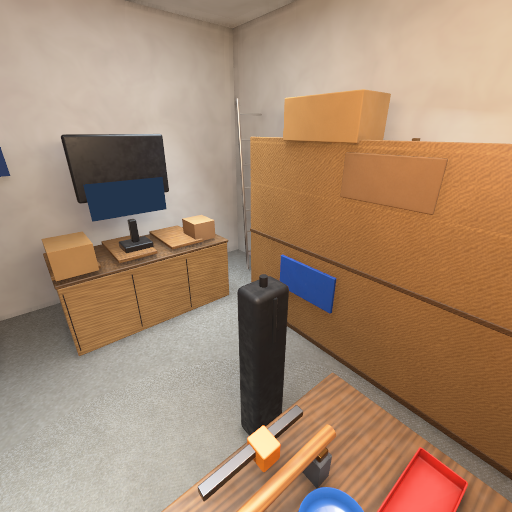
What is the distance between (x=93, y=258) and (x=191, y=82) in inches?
87.17

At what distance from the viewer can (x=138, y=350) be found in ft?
7.569

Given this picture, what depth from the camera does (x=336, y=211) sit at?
6.085 feet

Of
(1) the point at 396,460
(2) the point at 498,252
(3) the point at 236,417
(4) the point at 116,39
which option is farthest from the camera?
(4) the point at 116,39

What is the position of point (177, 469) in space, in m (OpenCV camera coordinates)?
(-0.417, 1.135, 1.498)

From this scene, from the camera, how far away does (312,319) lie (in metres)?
2.304

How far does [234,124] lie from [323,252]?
2.383 meters

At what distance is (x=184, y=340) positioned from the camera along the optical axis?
7.933ft

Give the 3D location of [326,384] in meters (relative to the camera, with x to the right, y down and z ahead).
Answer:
(0.264, 0.481, 1.054)

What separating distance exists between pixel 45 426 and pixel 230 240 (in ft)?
9.436

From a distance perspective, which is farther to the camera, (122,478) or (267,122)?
(267,122)

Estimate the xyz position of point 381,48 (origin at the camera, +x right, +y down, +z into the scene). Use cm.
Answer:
(92.4, -152.7, 207.4)

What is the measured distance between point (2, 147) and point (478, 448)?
3.891m

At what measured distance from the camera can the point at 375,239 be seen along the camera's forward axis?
169.2 cm

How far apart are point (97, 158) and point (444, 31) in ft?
8.135

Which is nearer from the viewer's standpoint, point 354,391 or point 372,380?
point 354,391

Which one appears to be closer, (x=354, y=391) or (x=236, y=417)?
(x=354, y=391)

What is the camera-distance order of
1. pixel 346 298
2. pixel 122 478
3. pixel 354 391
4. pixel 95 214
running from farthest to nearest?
pixel 95 214
pixel 346 298
pixel 122 478
pixel 354 391

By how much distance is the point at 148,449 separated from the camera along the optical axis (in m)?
1.592

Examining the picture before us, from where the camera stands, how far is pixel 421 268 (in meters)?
1.528

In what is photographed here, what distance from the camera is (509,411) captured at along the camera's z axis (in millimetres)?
1380

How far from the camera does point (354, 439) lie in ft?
2.843

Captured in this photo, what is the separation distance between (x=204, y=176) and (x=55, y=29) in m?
1.799
